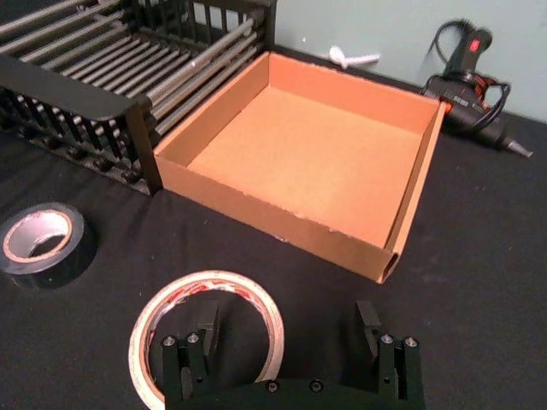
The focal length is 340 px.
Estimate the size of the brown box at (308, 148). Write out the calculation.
Real span ≈ 20.3 cm
Opposite edges: (206, 103), (419, 197)
Span in pixels = √((419 − 206)² + (197 − 103)²) = 233 px
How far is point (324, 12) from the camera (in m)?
0.433
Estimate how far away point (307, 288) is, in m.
0.239
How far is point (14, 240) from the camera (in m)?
0.232
